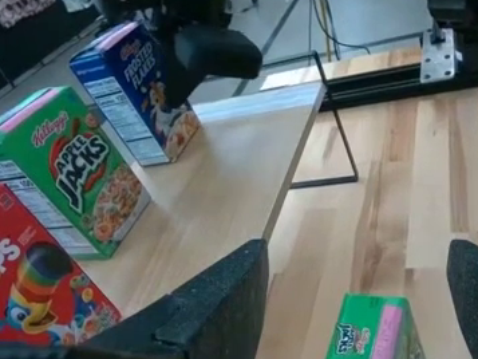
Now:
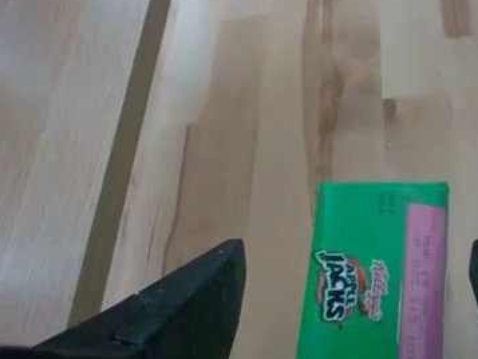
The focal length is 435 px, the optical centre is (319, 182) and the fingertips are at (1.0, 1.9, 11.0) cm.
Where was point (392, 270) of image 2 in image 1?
[372, 333]
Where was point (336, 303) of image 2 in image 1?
[343, 346]
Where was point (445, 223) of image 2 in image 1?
[401, 316]
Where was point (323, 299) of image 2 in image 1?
[337, 344]
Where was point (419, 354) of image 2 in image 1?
out of view
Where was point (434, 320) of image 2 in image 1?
[388, 356]
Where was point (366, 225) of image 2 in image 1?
[362, 312]
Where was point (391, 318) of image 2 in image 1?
[367, 353]
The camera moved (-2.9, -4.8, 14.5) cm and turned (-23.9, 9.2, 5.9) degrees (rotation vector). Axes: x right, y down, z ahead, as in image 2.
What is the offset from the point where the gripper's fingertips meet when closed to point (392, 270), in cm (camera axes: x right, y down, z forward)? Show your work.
In image 1: (372, 333)
Lens distortion: small
Without the rotation = (372, 333) rotated by (23.9, -9.2, -5.9) degrees = (305, 143)
Parallax in y = 143 − 270 = -127 px
Pixels from centre = 143 − 182 = -39 px
Depth = (focal length × move down − pixels from centre × move ahead) / parallax = (435 × (-4.8) − (-39) × 14.5) / (-127) = (-2088 − (-565.5)) / (-127) = -1522.5 / (-127) = 12.0 cm
Right of the camera = (x − centre x) × depth / focal length = (392 − 319) × 12.0 / 435 = 2.0 cm
Down from the camera = (y − centre y) × depth / focal length = (270 − 182) × 12.0 / 435 = 2.4 cm
From the fingertips = (right, down, depth) − fingertips = (2.0, 2.4, 12.0) − (1.0, 1.9, 11.0) = (1.0, 0.5, 1.0) cm
If I closed now, would that point be between the fingertips? maybe
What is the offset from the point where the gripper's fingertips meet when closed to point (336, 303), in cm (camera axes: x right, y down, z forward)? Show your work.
In image 1: (343, 346)
Lens distortion: small
Without the rotation = (343, 346) rotated by (23.9, -9.2, -5.9) degrees = (279, 158)
Parallax in y = 158 − 303 = -145 px
Pixels from centre = 158 − 182 = -24 px
Depth = (focal length × move down − pixels from centre × move ahead) / parallax = (435 × (-4.8) − (-24) × 14.5) / (-145) = (-2088 − (-348)) / (-145) = -1740 / (-145) = 12.0 cm
Right of the camera = (x − centre x) × depth / focal length = (336 − 319) × 12.0 / 435 = 0.5 cm
Down from the camera = (y − centre y) × depth / focal length = (303 − 182) × 12.0 / 435 = 3.3 cm
From the fingertips = (right, down, depth) − fingertips = (0.5, 3.3, 12.0) − (1.0, 1.9, 11.0) = (-0.5, 1.4, 1.0) cm
If I closed now, would that point be between the fingertips? maybe
